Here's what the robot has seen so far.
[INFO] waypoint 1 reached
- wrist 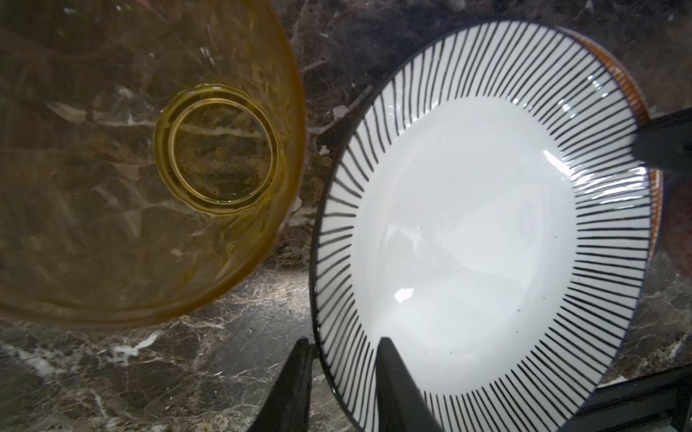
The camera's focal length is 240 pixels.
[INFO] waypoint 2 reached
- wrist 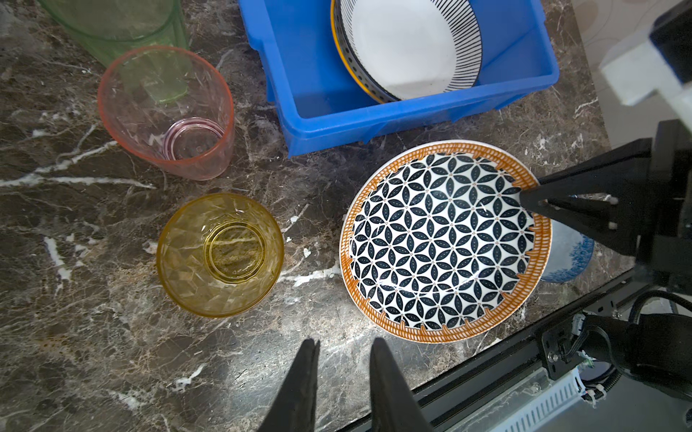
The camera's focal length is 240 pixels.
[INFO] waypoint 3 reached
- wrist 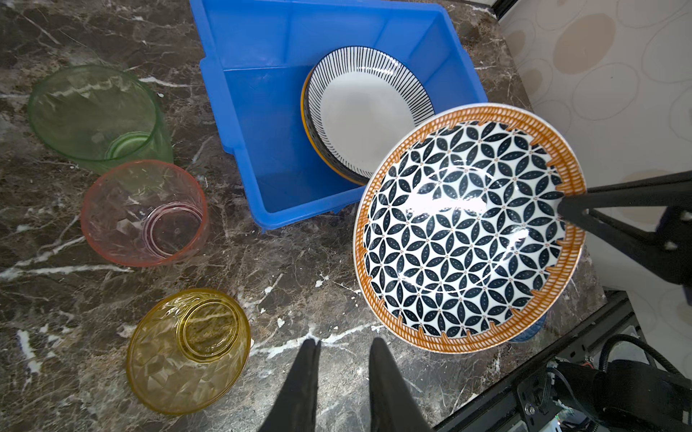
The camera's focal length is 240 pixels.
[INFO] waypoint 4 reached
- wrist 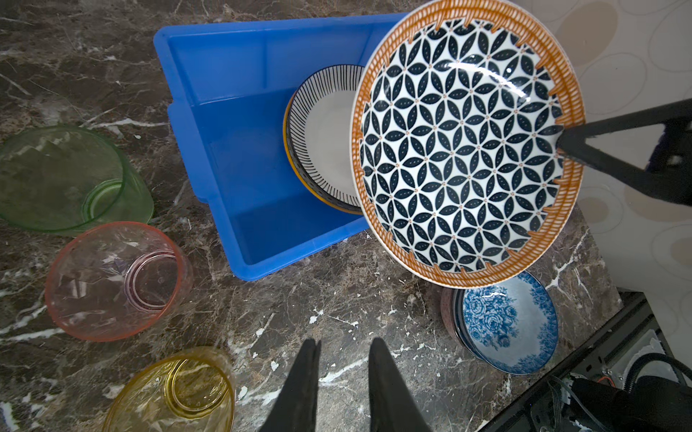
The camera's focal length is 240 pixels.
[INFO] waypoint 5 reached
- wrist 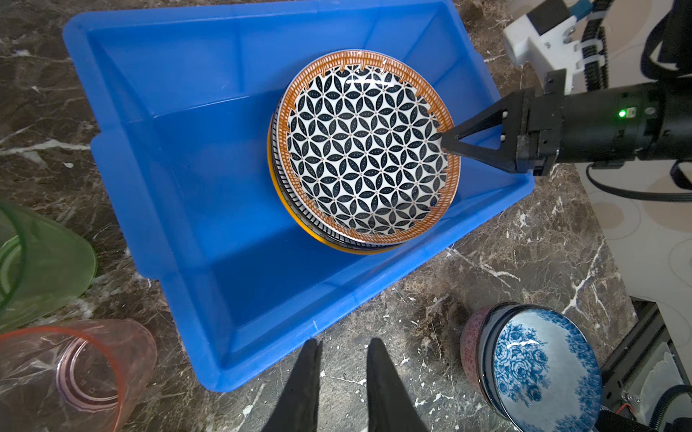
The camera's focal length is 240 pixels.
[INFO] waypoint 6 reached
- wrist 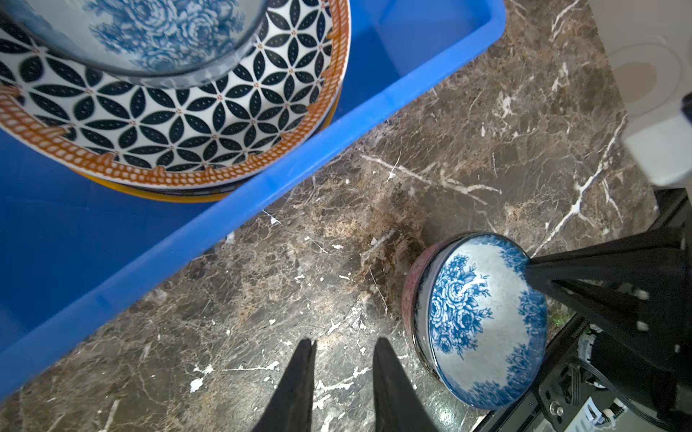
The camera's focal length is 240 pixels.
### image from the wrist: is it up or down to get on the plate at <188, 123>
up

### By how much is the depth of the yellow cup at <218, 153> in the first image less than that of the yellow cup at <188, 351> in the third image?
4.8 in

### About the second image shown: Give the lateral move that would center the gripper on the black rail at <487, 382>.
right: 8.1 in

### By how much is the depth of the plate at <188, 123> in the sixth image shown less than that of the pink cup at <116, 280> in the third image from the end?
3.4 in

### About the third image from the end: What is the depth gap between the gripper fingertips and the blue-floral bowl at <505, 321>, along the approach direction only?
6.6 in

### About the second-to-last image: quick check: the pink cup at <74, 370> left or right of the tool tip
left

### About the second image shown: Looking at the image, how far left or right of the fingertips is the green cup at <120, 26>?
left: 6.1 in

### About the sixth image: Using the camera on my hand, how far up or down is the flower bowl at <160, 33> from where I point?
up: 4.5 in

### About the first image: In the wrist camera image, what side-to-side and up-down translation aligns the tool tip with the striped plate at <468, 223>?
right: 3.0 in / up: 0.8 in

